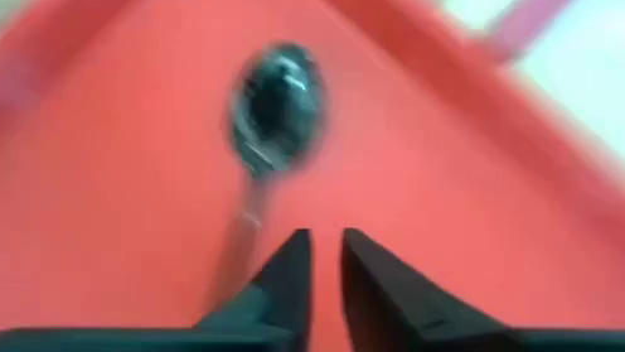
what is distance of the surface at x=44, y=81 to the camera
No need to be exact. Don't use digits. Six inches
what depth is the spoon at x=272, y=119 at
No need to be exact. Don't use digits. Seven inches
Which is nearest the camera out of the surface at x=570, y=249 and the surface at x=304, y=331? The surface at x=304, y=331
